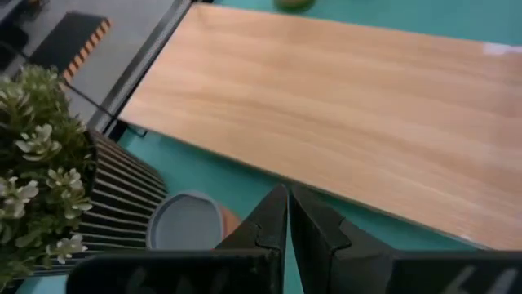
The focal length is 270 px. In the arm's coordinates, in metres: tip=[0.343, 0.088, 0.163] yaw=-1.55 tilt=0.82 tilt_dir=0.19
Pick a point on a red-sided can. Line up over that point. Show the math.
Red-sided can: pixel (189, 226)
Spot straight below the gripper: (303, 238)
Error right in the picture ≈ -0.091 m
Error up in the picture ≈ 0.007 m
Picture right, in the arm's axes = (cos(yaw), sin(yaw)) = (cos(-1.55), sin(-1.55)) = (0.021, -1.000)
Picture up, in the arm's axes = (-sin(yaw), cos(yaw)) = (1.000, 0.021)
Move = error right × picture right + error up × picture up = -0.091 × (0.021, -1.000) + 0.007 × (1.000, 0.021) = (0.005, 0.091) m
New position = tip + move = (0.343, 0.088) + (0.005, 0.091) = (0.348, 0.179) m
Length of the move = √(0.005² + 0.091²) = 0.091 m
Lined up to begin with (within 0.02 m)? 0.091 ≥ 0.02, so no
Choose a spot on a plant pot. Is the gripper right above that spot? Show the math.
Plant pot: pixel (122, 196)
Spot straight below the gripper: (303, 238)
Error right in the picture ≈ -0.150 m
Error up in the picture ≈ 0.032 m
Picture right, in the arm's axes = (cos(yaw), sin(yaw)) = (cos(-1.55), sin(-1.55)) = (0.021, -1.000)
Picture up, in the arm's axes = (-sin(yaw), cos(yaw)) = (1.000, 0.021)
Move = error right × picture right + error up × picture up = -0.150 × (0.021, -1.000) + 0.032 × (1.000, 0.021) = (0.029, 0.151) m
New position = tip + move = (0.343, 0.088) + (0.029, 0.151) = (0.372, 0.239) m
Length of the move = √(0.029² + 0.151²) = 0.154 m
Lined up (within 0.02 m)? 0.154 ≥ 0.02, so no
